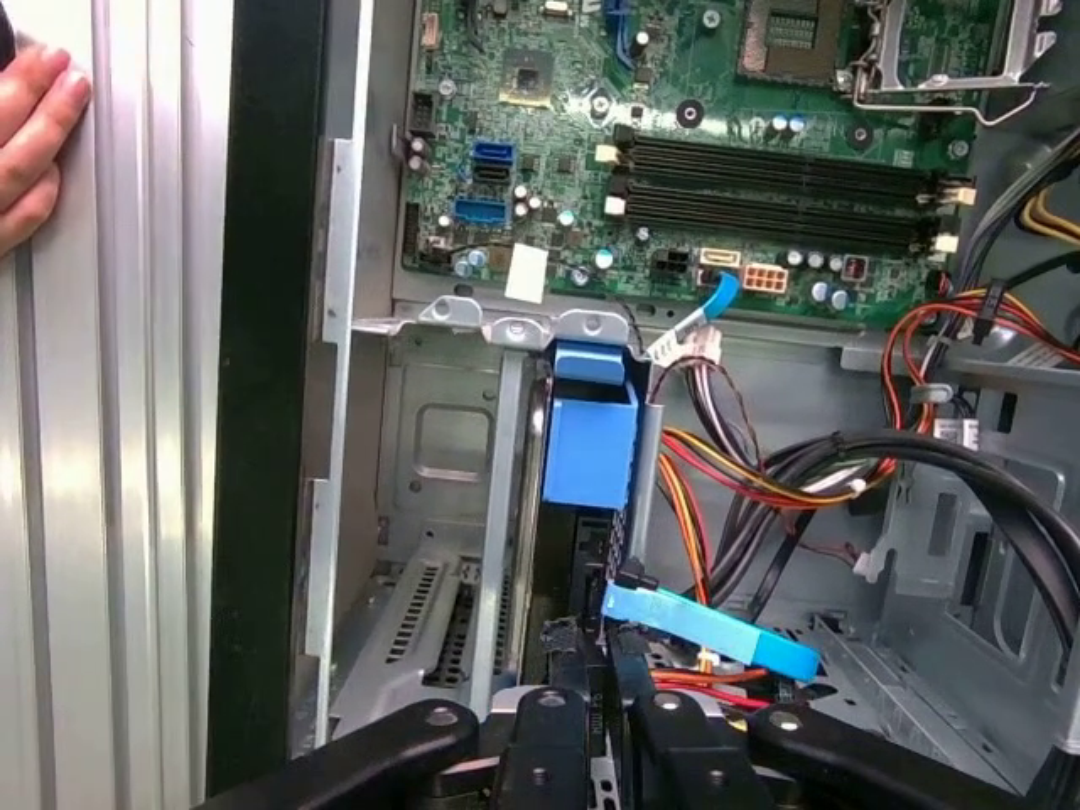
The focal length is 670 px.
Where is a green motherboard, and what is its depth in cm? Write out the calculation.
Pixel: (669, 144)
Edge pixels: (407, 122), (965, 173)
Span in the image = √((965 - 407)² + (173 - 122)²) = 560 px
Physical span ≈ 24.8 cm
Depth = focal length · physical span / span in the image = 670 · 24.8 / 560 = 29.7 cm
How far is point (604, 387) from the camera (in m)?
0.168
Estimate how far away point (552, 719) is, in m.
0.110
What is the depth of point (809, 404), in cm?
32.2
